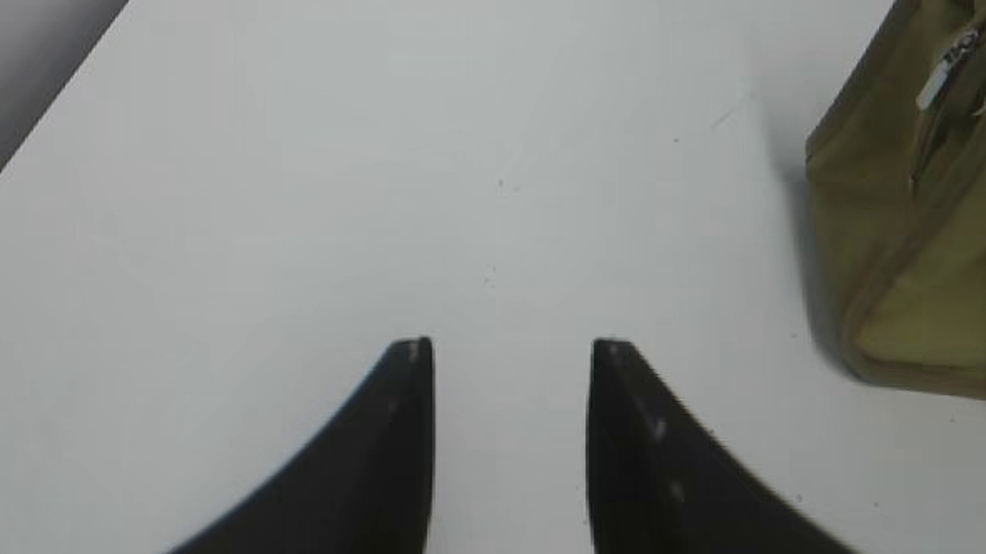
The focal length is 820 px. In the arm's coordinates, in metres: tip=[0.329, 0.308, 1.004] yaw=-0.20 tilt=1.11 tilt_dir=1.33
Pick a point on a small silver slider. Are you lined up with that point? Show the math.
Small silver slider: pixel (961, 50)
Going straight down, the gripper lands: below the picture
Error right in the picture ≈ 0.197 m
Error up in the picture ≈ 0.221 m
Picture right, in the arm's axes = (cos(yaw), sin(yaw)) = (cos(-0.20), sin(-0.20)) = (0.980, -0.199)
Picture up, in the arm's axes = (-sin(yaw), cos(yaw)) = (0.199, 0.980)
Move = error right * picture right + error up * picture up = 0.197 * (0.980, -0.199) + 0.221 * (0.199, 0.980) = (0.237, 0.177) m
Target = tip + move = (0.329, 0.308) + (0.237, 0.177) = (0.566, 0.485) m
Length of the move = sqrt(0.237^2 + 0.177^2) = 0.296 m
Lined up (within 0.02 m)? 0.296 >= 0.02, so no
